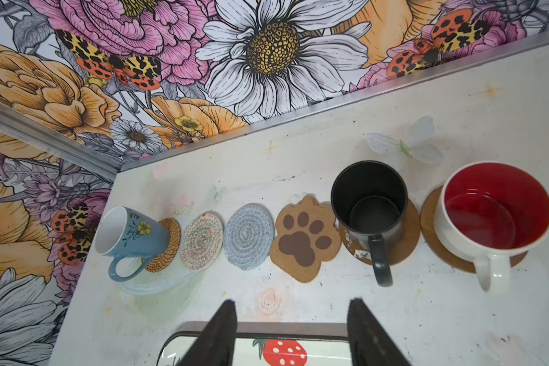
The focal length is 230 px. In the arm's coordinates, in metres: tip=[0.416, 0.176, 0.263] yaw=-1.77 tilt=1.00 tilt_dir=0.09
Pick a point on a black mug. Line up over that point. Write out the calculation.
Black mug: pixel (367, 208)
Where the gripper would land: (368, 307)
Error right in the picture: about 0.019 m
Error up in the picture: about 0.120 m
Picture right, in the arm's axes = (cos(yaw), sin(yaw)) = (cos(-1.77), sin(-1.77)) = (-0.198, -0.980)
Picture up, in the arm's axes = (-sin(yaw), cos(yaw)) = (0.980, -0.198)
Move = error right * picture right + error up * picture up = 0.019 * (-0.198, -0.980) + 0.120 * (0.980, -0.198) = (0.114, -0.042) m
New position = tip + move = (0.416, 0.176) + (0.114, -0.042) = (0.530, 0.134) m
Length of the move = sqrt(0.114^2 + (-0.042)^2) = 0.121 m
Lined up before the move (within 0.02 m)? 0.121 >= 0.02, so no
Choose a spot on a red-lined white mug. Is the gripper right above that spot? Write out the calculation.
Red-lined white mug: pixel (495, 212)
Where the gripper would land: (368, 307)
Error right in the picture: about 0.162 m
Error up in the picture: about 0.094 m
Picture right, in the arm's axes = (cos(yaw), sin(yaw)) = (cos(-1.77), sin(-1.77)) = (-0.198, -0.980)
Picture up, in the arm's axes = (-sin(yaw), cos(yaw)) = (0.980, -0.198)
Move = error right * picture right + error up * picture up = 0.162 * (-0.198, -0.980) + 0.094 * (0.980, -0.198) = (0.060, -0.177) m
New position = tip + move = (0.416, 0.176) + (0.060, -0.177) = (0.476, -0.001) m
Length of the move = sqrt(0.060^2 + (-0.177)^2) = 0.187 m
Lined up (within 0.02 m)? 0.187 >= 0.02, so no
